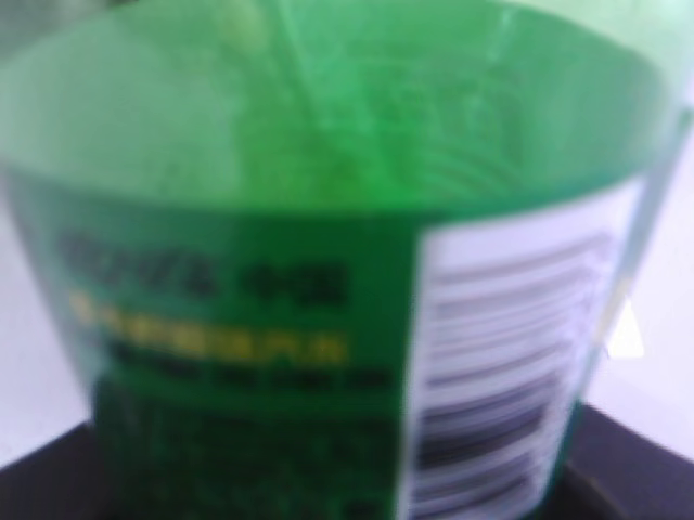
Question: Estimate how far from the lens pixel 2,453 is. Report lengths in inches.
Answer: 6.0

